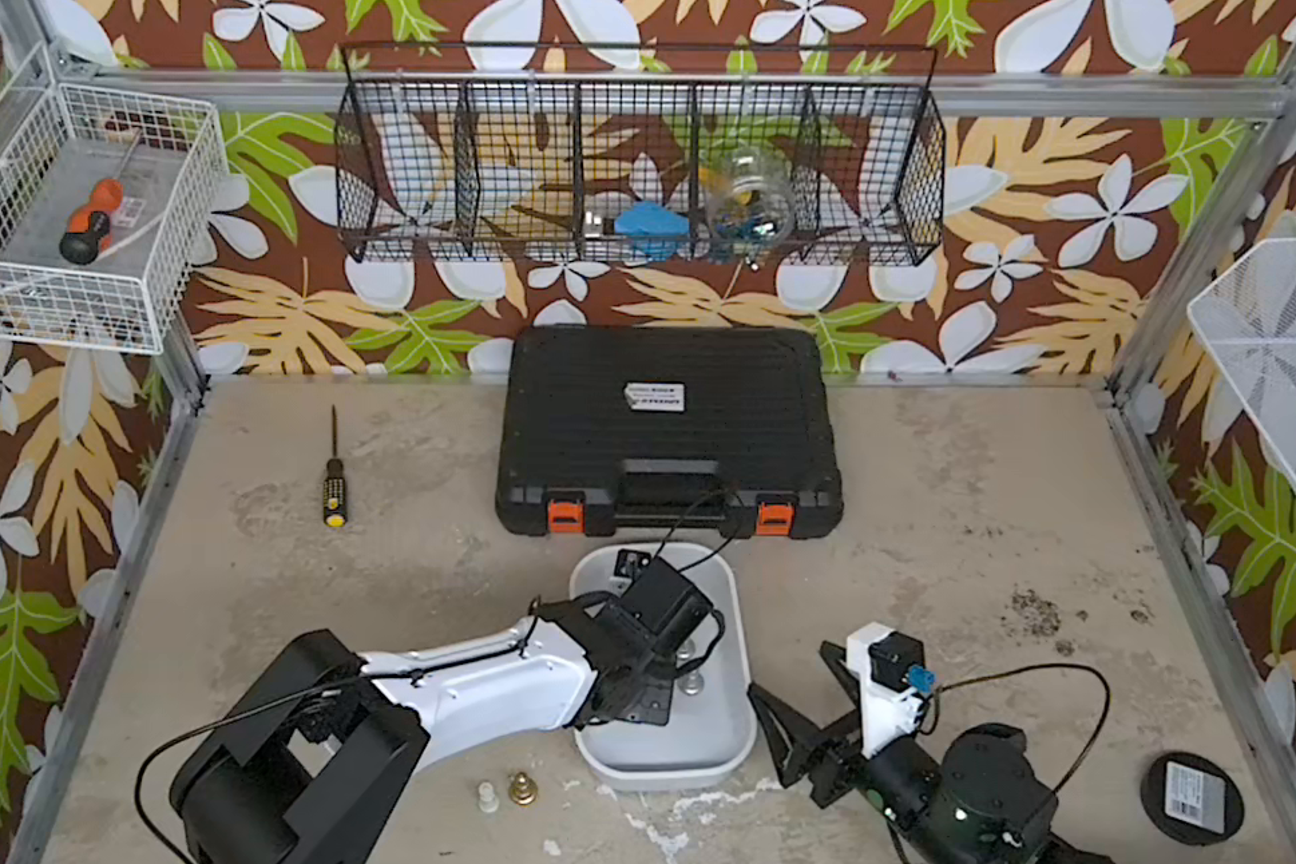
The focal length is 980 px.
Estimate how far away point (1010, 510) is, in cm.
111.4
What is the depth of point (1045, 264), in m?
1.141
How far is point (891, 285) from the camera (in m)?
1.165
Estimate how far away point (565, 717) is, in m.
0.654
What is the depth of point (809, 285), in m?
1.162
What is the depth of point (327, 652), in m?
0.520
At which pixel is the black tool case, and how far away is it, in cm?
(623, 427), 110.3 cm
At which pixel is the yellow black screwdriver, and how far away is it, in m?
(335, 478), 1.112 m
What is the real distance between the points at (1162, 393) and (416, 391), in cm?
93.1
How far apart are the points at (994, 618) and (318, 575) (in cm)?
71.6
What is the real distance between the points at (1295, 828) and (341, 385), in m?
1.144
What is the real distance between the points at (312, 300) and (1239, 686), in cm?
111.3
